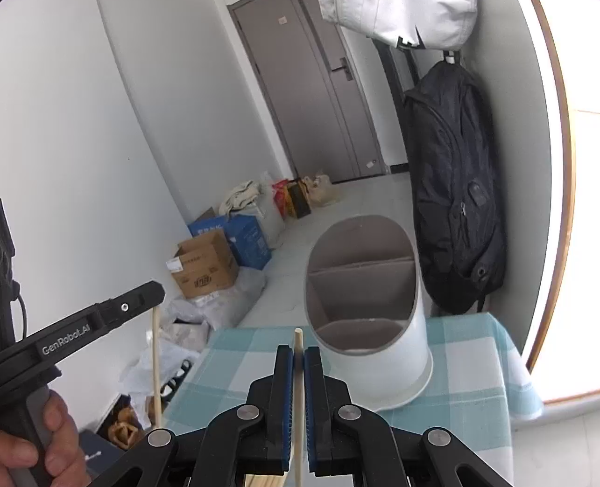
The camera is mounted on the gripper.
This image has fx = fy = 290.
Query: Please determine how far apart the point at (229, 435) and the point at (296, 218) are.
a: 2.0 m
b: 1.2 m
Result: a
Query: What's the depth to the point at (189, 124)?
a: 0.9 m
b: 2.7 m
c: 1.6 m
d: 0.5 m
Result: c
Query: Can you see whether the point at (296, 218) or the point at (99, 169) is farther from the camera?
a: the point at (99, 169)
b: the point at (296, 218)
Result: b
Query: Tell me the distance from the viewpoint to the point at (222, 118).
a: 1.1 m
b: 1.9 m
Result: b
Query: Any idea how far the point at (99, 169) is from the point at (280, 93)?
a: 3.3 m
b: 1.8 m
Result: b
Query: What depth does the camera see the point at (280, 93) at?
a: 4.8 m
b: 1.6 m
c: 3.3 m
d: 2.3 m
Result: d
